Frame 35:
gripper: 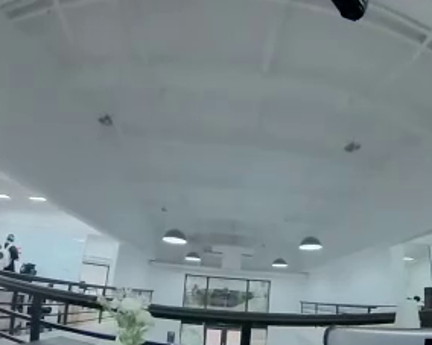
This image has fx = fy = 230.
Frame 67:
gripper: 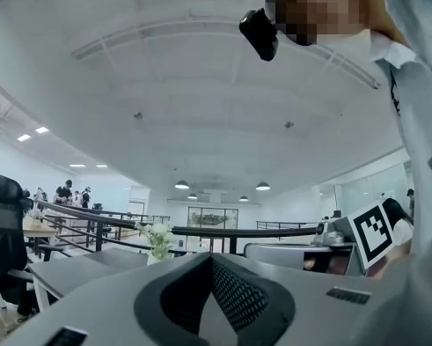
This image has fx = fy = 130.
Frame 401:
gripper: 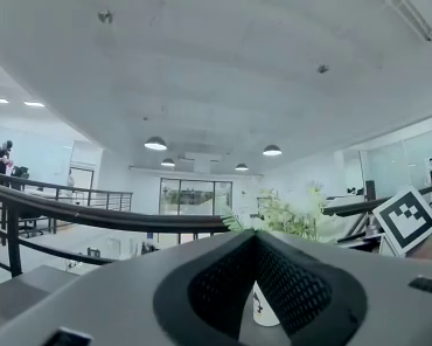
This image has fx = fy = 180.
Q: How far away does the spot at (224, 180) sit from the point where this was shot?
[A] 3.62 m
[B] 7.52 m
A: [B]
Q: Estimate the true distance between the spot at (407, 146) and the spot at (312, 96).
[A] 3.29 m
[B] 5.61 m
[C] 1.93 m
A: [A]
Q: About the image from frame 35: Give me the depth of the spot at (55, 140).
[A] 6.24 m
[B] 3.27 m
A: [B]
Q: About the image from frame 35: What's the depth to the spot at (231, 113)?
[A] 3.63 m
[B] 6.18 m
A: [A]
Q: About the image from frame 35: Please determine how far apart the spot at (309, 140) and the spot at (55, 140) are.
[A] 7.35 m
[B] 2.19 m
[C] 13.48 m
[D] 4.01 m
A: [D]
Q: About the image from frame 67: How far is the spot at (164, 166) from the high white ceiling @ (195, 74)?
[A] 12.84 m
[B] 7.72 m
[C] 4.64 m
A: [C]
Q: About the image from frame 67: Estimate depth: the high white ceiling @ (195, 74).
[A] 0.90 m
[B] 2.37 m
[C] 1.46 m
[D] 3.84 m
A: [B]
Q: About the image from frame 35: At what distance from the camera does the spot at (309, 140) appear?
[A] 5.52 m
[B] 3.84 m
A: [B]
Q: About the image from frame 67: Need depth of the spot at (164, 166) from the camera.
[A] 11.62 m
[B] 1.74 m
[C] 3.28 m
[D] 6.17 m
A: [D]
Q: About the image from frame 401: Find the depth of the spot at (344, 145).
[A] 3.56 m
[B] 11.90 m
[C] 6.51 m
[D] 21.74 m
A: [A]
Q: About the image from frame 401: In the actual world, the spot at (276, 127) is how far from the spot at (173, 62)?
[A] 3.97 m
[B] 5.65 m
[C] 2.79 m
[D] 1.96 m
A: [A]
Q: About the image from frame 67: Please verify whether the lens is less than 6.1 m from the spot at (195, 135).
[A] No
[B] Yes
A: [B]
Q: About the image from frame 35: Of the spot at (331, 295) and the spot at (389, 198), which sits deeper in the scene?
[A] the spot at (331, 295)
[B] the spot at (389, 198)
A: [A]
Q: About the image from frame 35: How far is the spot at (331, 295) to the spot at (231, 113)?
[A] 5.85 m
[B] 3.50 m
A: [A]
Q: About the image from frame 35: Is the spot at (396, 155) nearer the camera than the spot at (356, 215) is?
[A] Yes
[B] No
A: [A]
